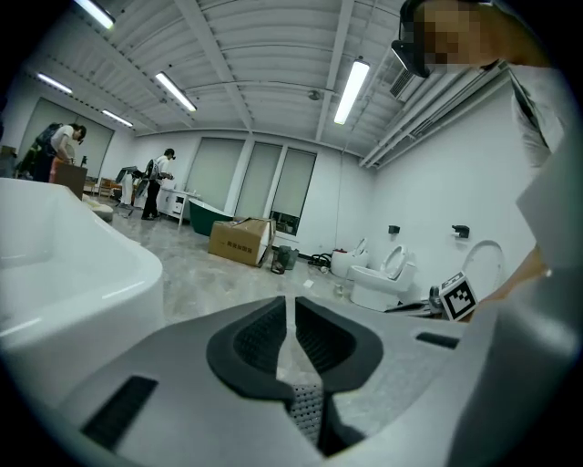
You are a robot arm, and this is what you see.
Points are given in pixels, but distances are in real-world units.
pixel [322, 129]–pixel [388, 154] distance:
1.60 m.
depth at pixel [388, 154]:
2.47 m.
nearer of pixel [322, 129] and pixel [183, 254]:
Pixel [183, 254].
depth order pixel [167, 183] vs pixel [410, 158] - farther:
Pixel [167, 183].
distance camera to pixel [319, 236]:
3.21 m.
pixel [280, 218] distance from viewpoint:
3.43 m.
point-to-point distance pixel [167, 183]–pixel [410, 158]:
6.14 m.
